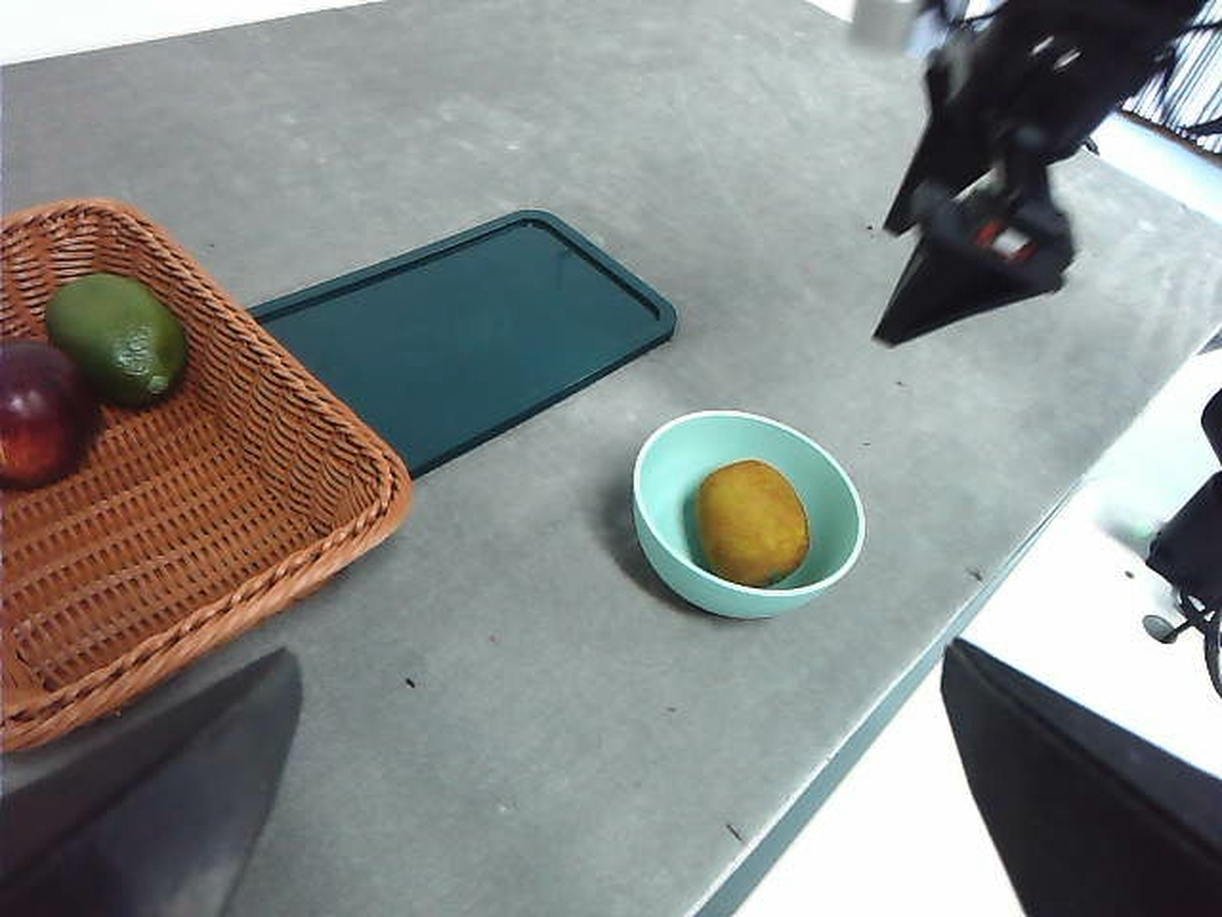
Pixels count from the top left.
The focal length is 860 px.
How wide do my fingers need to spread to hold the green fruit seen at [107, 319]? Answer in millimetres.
48 millimetres

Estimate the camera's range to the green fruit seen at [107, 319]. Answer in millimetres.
428 millimetres

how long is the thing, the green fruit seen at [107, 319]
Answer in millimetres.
74 millimetres

